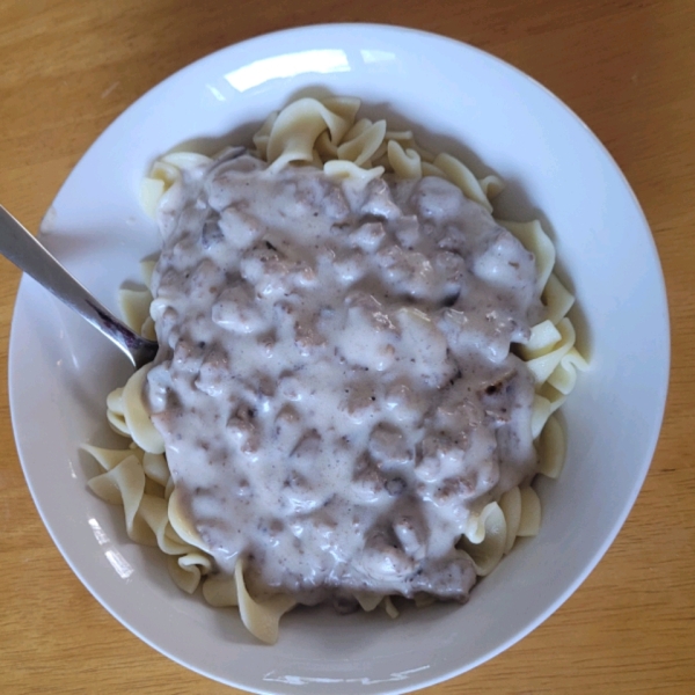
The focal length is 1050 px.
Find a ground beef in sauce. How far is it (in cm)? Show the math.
Pixel: (339, 374)
Endpoints: (294, 169), (388, 593)
Size in pixels = √((388 − 294)² + (593 − 169)²) = 434 px
True size ≈ 14.5 cm
Depth = focal length × true size / size in pixels = 1050 × 14.5 / 434 = 35.1 cm
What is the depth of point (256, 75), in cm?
36.7
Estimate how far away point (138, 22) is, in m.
0.41
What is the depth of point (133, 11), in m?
0.41
